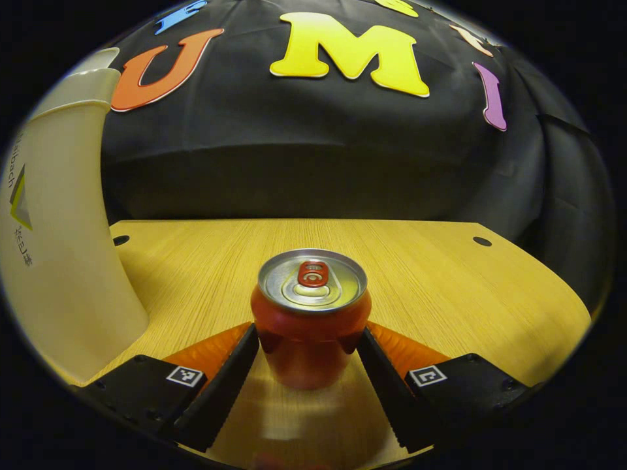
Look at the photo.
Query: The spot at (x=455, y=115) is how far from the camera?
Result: roughly 12.7 in
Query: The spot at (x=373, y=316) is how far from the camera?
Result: roughly 7.6 in
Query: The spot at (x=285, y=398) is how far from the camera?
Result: roughly 4.2 in
